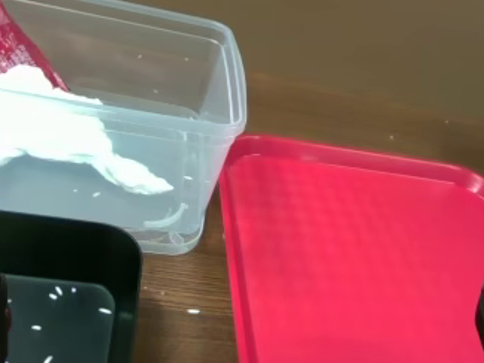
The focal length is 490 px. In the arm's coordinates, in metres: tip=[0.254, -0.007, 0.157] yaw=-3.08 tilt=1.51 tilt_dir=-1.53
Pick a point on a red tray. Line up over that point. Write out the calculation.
Red tray: at (371, 233)
Going straight down, the gripper lands: below the picture
Gap right in the picture ≈ 0.150 m
Gap up in the picture ≈ 0.234 m
Picture right, in the arm's axes = (cos(yaw), sin(yaw)) = (cos(-3.08), sin(-3.08)) = (-0.998, -0.062)
Picture up, in the arm's axes = (-sin(yaw), cos(yaw)) = (0.062, -0.998)
Move = gap right * picture right + gap up * picture up = 0.150 * (-0.998, -0.062) + 0.234 * (0.062, -0.998) = (-0.135, -0.243) m
New position = tip + move = (0.254, -0.007) + (-0.135, -0.243) = (0.119, -0.250) m
Length of the move = sqrt((-0.135)^2 + (-0.243)^2) = 0.278 m
Lined up before moving (within 0.02 m)? 0.278 >= 0.02, so no
